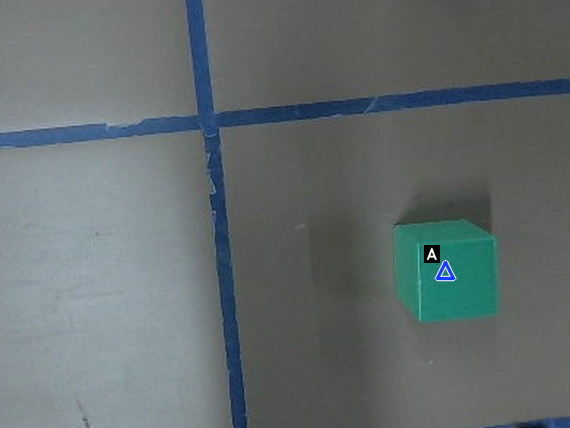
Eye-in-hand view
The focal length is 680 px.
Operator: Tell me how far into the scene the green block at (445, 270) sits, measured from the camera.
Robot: 0.399 m
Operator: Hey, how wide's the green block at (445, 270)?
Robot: 0.063 m
